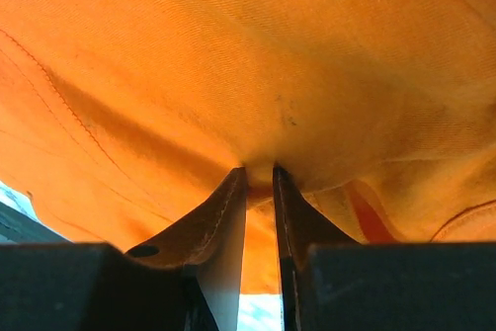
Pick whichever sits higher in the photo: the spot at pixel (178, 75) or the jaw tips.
the spot at pixel (178, 75)
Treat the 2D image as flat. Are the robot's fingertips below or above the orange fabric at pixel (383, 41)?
below
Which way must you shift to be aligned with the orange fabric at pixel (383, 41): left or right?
right
